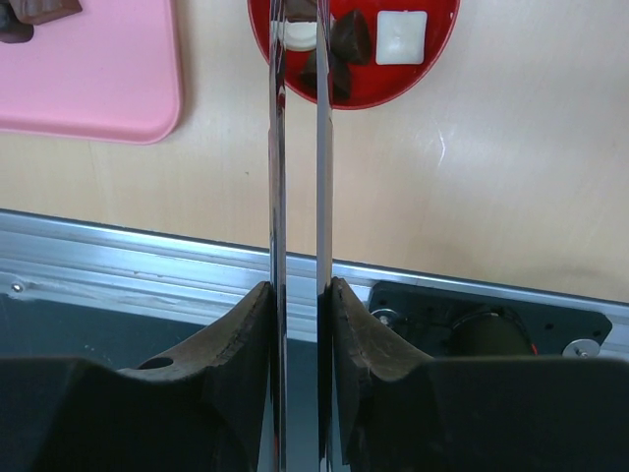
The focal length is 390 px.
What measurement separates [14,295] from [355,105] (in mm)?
364

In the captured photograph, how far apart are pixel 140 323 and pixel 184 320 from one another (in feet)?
0.149

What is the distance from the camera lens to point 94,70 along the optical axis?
256 mm

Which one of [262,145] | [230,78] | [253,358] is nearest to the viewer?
[253,358]

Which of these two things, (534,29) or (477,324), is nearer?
(534,29)

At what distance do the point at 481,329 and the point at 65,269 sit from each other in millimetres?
358

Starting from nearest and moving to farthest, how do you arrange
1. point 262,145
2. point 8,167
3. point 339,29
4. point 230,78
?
point 339,29, point 230,78, point 262,145, point 8,167

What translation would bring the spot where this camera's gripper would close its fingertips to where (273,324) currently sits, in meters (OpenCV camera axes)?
(-0.010, 0.010, -0.015)

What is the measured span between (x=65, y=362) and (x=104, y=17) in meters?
0.277

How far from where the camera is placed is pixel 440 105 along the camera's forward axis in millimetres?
251

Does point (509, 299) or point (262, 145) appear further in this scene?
point (509, 299)

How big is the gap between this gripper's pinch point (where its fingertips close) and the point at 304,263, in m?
0.172

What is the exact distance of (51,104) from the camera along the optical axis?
270 millimetres

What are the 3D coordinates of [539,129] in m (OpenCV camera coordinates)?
(0.146, -0.072, 0.253)

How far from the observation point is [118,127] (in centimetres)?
27.4

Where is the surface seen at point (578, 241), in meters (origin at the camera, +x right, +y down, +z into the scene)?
(0.198, 0.002, 0.290)

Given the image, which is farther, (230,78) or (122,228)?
(122,228)

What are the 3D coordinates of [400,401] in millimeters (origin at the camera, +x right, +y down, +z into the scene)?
(9, 18, 43)

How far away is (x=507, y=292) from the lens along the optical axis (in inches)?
12.54

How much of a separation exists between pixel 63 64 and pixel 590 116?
0.347 meters

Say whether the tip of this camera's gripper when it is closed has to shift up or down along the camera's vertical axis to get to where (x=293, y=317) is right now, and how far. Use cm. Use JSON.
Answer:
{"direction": "down", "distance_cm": 5.1}

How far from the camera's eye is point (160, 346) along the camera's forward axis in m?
0.383

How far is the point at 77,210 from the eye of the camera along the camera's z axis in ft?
1.031

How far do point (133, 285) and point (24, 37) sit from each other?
0.656 ft

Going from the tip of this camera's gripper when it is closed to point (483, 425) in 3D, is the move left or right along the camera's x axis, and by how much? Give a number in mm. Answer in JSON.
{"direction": "right", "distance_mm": 18}

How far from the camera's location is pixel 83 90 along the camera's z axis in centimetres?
26.3

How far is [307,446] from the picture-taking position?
43.9 centimetres
